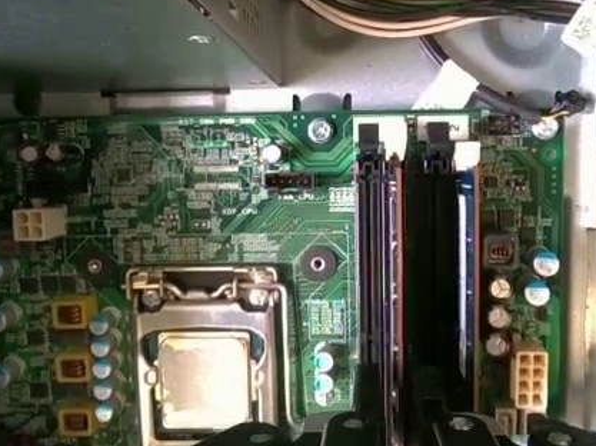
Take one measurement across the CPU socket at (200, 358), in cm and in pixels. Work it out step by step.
True size ≈ 4.9 cm
Endpoints: (137, 364), (286, 350)
Size in the image = √((286 - 137)² + (364 - 350)²) = 150 px
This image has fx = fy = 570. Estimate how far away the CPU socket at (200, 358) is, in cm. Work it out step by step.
Distance = focal length × true size / size in the image = 570 × 4.9 / 150 = 18.6 cm
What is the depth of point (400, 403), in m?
0.17
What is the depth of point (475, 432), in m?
0.11
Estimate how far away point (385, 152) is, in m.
0.17
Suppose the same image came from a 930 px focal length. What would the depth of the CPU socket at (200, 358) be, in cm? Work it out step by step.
Distance = focal length × true size / size in the image = 930 × 4.9 / 150 = 30.4 cm
